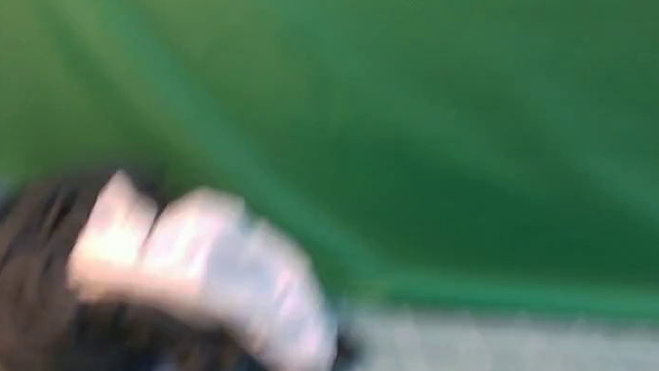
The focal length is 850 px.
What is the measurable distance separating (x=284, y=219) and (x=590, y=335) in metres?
0.256

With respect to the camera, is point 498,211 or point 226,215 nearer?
point 226,215

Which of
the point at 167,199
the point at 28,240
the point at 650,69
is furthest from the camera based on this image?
the point at 650,69

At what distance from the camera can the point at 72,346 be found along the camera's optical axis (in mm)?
477

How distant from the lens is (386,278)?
0.693m

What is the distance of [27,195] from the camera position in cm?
56.2

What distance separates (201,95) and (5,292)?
0.792 ft

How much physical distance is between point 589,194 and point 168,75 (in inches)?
13.84

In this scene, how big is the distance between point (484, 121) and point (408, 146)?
63 millimetres

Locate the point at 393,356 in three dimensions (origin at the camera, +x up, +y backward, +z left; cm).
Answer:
(-12.1, -59.5, -4.6)

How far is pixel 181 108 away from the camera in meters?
0.670

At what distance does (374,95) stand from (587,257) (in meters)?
0.225

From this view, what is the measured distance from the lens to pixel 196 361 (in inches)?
20.11

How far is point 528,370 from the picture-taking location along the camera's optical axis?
1.948 ft

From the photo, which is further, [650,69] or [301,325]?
[650,69]

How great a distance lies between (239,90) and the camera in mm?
670

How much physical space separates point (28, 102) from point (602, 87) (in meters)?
0.453

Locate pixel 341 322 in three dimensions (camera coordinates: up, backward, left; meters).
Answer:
(-0.101, -0.621, -0.009)

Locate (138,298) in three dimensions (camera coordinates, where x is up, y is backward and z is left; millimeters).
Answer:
(-68, -505, 114)

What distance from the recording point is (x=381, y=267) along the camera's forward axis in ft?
2.294

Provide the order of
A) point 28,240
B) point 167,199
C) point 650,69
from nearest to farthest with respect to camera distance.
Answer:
point 28,240 < point 167,199 < point 650,69

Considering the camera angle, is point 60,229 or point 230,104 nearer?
point 60,229

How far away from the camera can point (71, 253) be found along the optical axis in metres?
0.515
